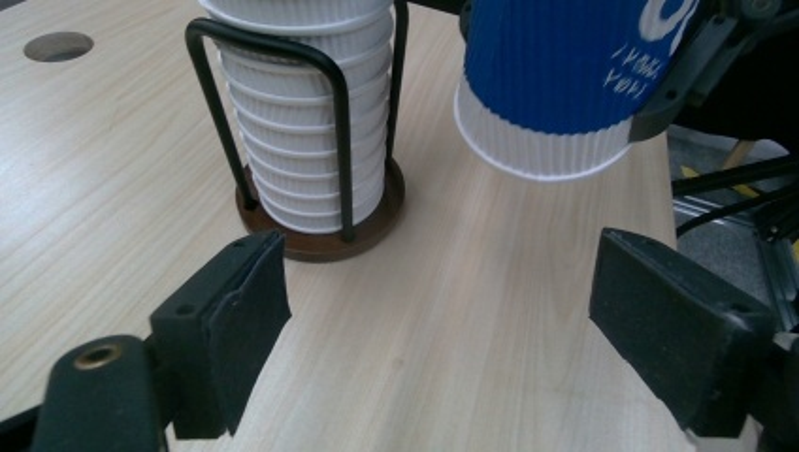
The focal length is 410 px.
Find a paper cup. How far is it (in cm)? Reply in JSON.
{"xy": [568, 59], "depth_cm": 11.2}
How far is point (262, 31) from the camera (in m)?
0.145
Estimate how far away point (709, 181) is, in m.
1.154
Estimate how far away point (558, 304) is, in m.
0.241
